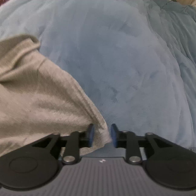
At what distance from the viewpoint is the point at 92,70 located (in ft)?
0.659

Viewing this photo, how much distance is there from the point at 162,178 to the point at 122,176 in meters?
0.019

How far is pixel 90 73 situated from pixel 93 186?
7.16 inches

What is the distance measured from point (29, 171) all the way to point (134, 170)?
0.171 feet

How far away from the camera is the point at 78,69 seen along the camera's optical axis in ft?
0.652

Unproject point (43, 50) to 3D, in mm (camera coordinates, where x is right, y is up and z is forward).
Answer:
(-120, 104, 208)

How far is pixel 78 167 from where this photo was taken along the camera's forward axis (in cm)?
4.8

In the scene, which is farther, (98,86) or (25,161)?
(98,86)

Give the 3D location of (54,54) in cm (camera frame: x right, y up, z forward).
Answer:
(-9.0, 8.8, 20.5)

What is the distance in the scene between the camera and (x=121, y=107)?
18.8cm

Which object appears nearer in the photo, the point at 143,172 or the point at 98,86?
the point at 143,172

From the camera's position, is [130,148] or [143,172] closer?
[143,172]

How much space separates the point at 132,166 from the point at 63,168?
0.116 ft

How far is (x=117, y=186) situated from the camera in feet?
0.114

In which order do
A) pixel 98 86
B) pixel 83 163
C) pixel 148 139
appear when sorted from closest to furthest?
pixel 83 163, pixel 148 139, pixel 98 86

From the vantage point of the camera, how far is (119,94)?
195 mm

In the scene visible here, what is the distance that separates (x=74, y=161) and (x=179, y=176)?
0.055 meters

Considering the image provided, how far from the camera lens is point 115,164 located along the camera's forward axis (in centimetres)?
5.0

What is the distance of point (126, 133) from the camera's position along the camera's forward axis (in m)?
0.096

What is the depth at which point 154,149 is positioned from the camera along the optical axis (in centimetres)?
5.8

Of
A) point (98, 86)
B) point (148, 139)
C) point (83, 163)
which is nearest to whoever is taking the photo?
point (83, 163)

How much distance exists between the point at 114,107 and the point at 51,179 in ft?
0.513

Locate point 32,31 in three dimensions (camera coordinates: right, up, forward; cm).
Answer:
(-17.3, 17.1, 21.7)
